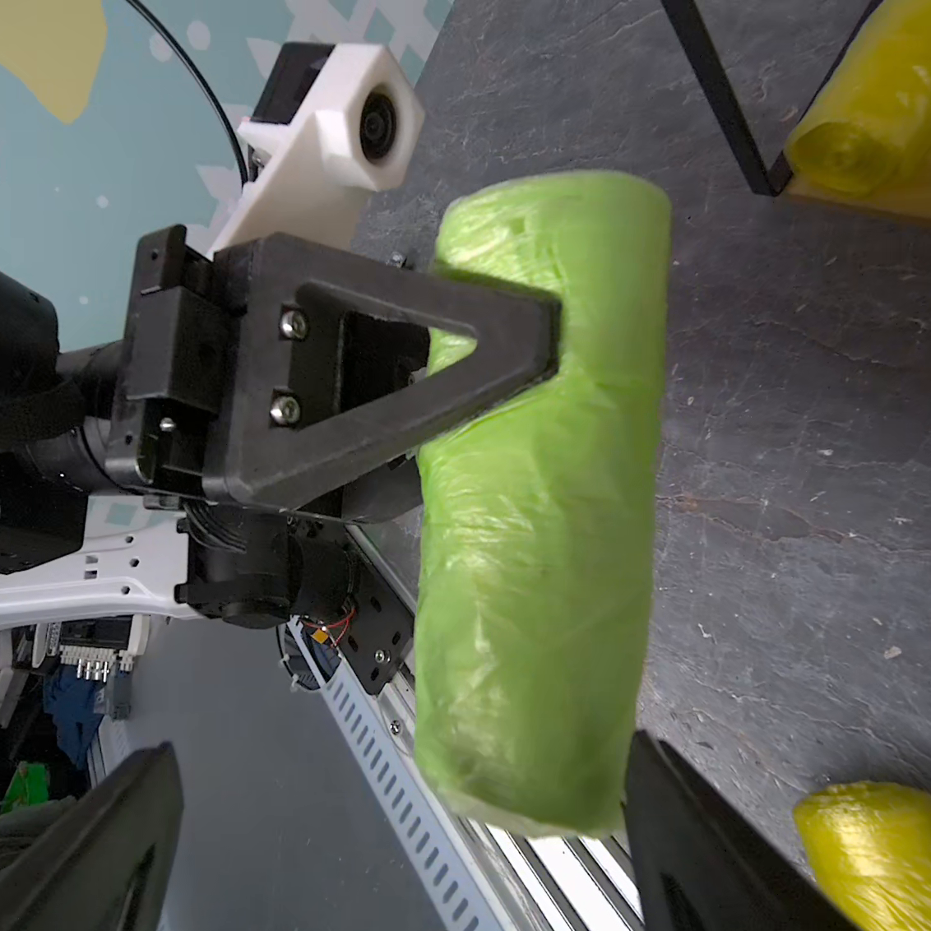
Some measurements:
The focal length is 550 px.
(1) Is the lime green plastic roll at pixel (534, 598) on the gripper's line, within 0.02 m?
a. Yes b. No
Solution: b.
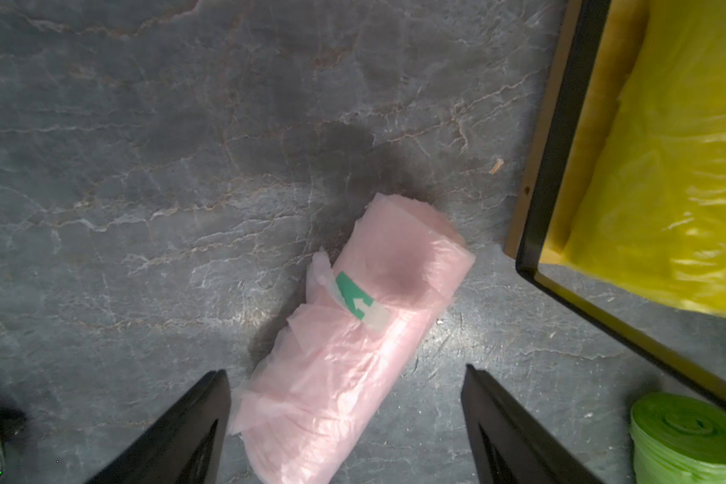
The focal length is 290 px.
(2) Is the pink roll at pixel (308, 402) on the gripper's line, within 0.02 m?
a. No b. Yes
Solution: a.
